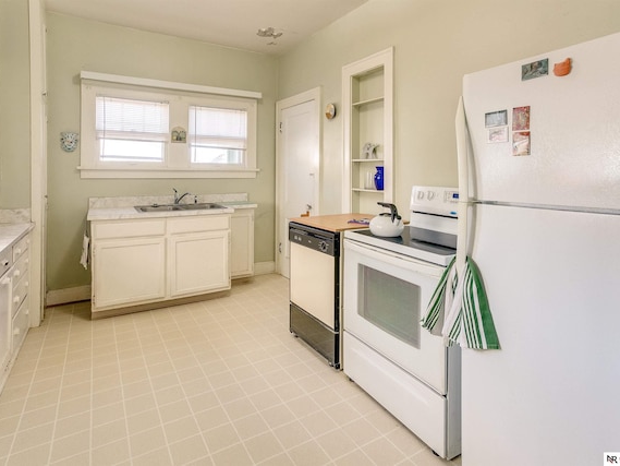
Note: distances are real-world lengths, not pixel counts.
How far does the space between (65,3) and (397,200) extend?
3.43 metres

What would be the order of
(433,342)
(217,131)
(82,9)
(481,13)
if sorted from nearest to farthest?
(433,342) < (481,13) < (82,9) < (217,131)

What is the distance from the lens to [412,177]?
2857mm

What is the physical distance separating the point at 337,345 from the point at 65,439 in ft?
5.08

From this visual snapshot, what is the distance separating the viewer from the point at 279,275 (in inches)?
195

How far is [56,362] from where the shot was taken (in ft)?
8.51

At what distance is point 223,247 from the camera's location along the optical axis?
3.91 meters

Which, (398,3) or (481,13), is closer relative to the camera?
(481,13)

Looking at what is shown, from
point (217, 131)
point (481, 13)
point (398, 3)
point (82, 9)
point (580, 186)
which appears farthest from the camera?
point (217, 131)

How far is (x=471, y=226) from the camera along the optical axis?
1463mm

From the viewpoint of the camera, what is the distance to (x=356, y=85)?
3.49 m

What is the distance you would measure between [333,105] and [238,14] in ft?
4.03

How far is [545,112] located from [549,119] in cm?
3

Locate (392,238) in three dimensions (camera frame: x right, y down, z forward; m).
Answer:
(0.47, 0.03, 2.15)

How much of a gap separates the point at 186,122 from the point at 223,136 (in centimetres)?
46

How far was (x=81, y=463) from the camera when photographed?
1.69 m

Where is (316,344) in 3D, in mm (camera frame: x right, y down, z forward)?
(46, 798, 2729)

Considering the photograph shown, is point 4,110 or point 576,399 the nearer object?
point 576,399

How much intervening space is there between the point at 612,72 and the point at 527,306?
0.74 m

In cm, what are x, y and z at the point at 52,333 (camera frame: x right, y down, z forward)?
(-210, 82, 309)

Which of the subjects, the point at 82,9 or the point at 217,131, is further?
the point at 217,131

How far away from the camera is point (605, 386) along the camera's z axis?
3.64ft

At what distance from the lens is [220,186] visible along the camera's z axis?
4574 millimetres
